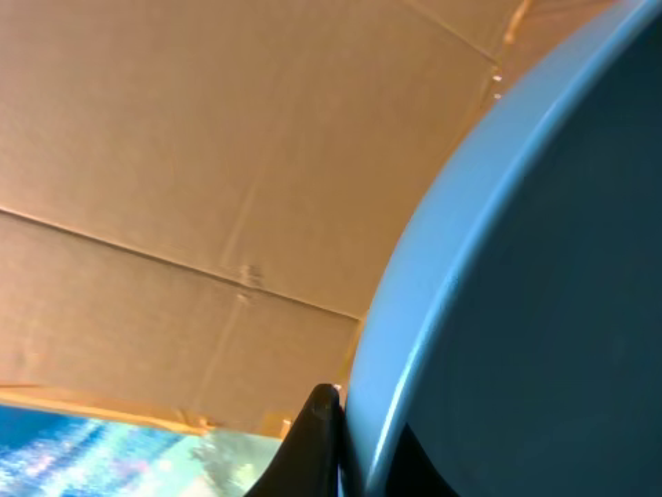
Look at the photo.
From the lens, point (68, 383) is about 55.2 centimetres away.
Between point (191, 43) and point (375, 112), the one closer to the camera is point (191, 43).
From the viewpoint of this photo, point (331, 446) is 6.7 centimetres away.
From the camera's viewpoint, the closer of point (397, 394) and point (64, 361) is point (397, 394).
